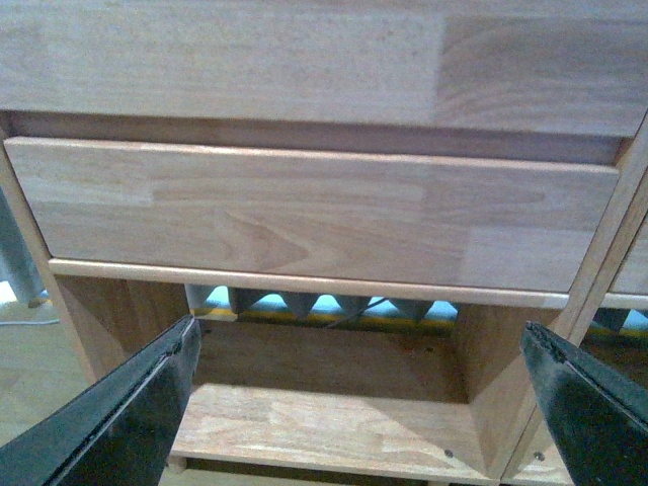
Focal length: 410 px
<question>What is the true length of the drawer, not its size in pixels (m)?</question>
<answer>Maybe 0.541 m.</answer>
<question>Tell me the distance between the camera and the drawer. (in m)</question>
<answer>Roughly 0.379 m from the viewpoint.</answer>
